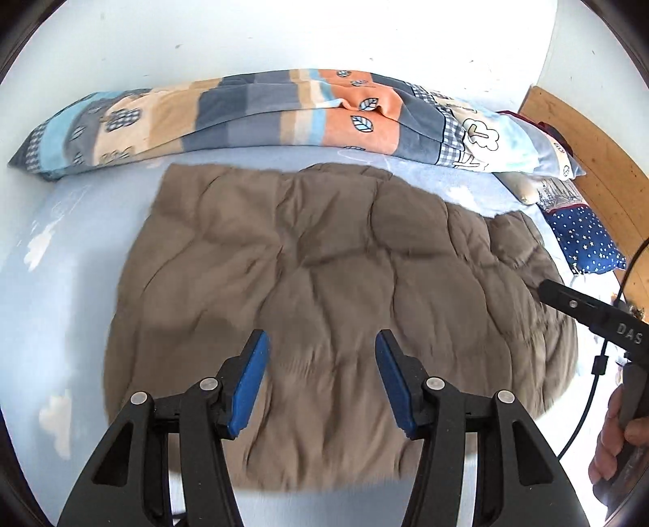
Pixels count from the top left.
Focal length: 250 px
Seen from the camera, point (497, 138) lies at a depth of 454 mm.
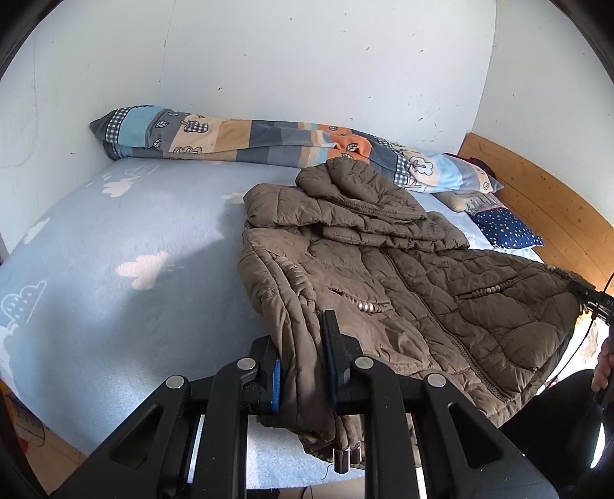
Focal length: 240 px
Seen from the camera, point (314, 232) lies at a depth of 402 mm.
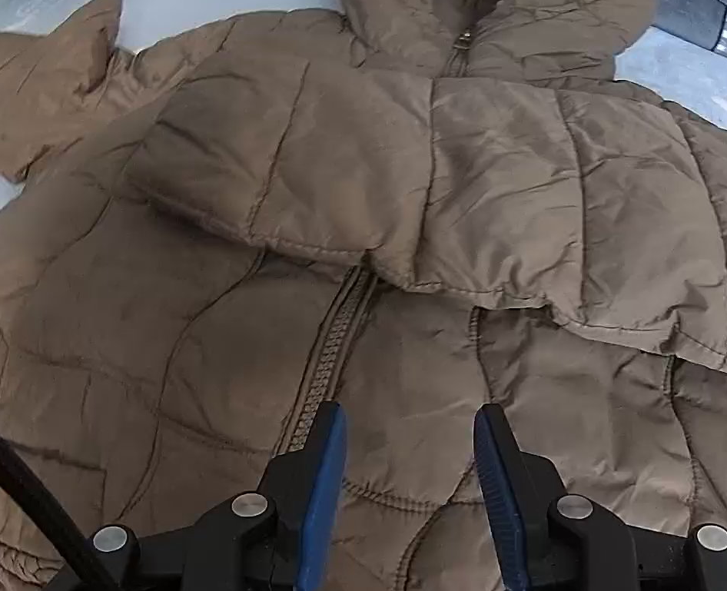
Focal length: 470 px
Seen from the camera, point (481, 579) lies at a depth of 131 mm.
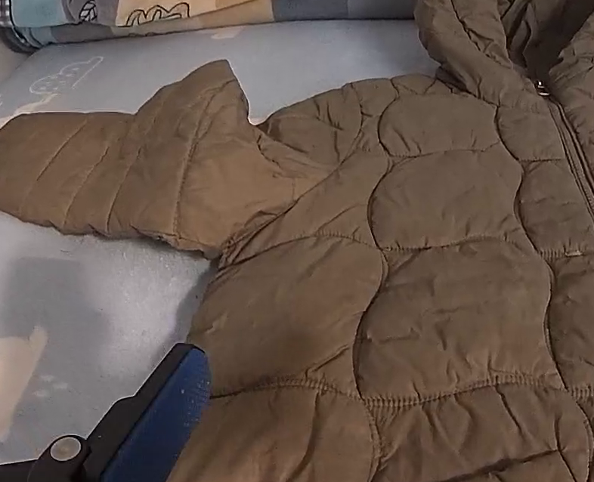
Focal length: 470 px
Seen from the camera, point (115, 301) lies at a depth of 302 mm.
